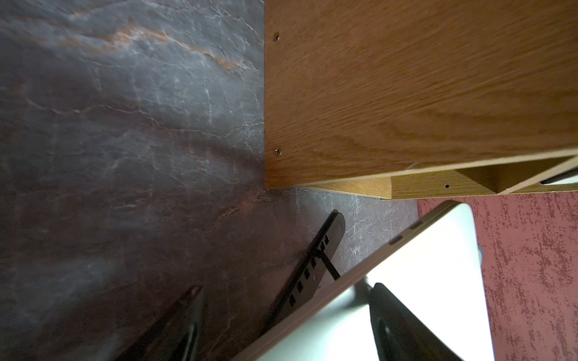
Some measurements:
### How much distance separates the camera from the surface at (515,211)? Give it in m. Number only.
0.59

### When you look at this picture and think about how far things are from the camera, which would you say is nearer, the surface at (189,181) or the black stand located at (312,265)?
surface at (189,181)

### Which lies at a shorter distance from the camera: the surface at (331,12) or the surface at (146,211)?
surface at (146,211)

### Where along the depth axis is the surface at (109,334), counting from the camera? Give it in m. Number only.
0.09

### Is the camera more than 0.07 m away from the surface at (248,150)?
yes

